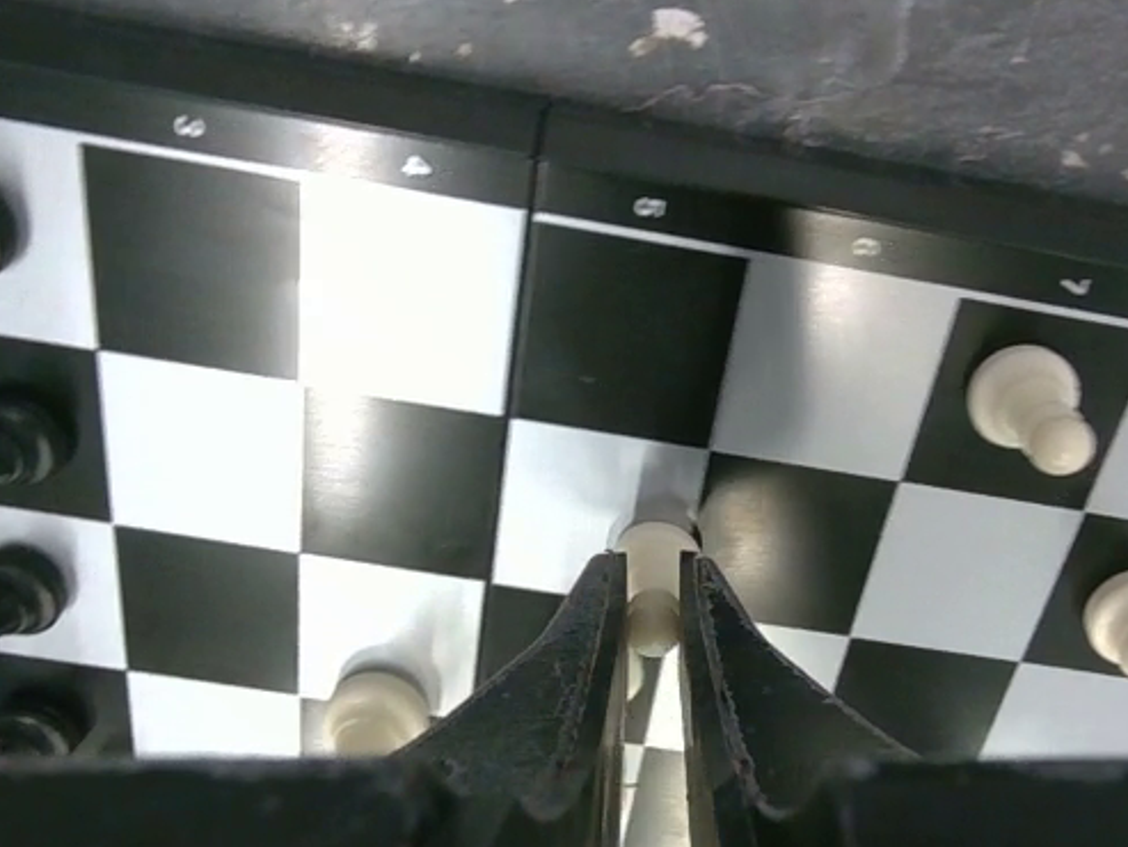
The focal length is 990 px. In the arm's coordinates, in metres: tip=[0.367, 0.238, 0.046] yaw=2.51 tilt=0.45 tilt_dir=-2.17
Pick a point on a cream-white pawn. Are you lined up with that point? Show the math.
Cream-white pawn: at (655, 591)
Spot straight below the gripper: (655, 530)
Gap right in the picture ≈ 0.001 m
Gap up in the picture ≈ 0.001 m
Picture right, in the arm's axes = (cos(yaw), sin(yaw)) = (cos(2.51), sin(2.51)) = (-0.807, 0.590)
Picture up, in the arm's axes = (-sin(yaw), cos(yaw)) = (-0.590, -0.807)
Move = gap right * picture right + gap up * picture up = 0.001 * (-0.807, 0.590) + 0.001 * (-0.590, -0.807) = (-0.001, 0.000) m
Target = tip + move = (0.367, 0.238) + (-0.001, 0.000) = (0.366, 0.238) m
Length of the move = sqrt((-0.001)^2 + 0.000^2) = 0.001 m
Lined up (within 0.02 m)? 0.001 < 0.02, so yes
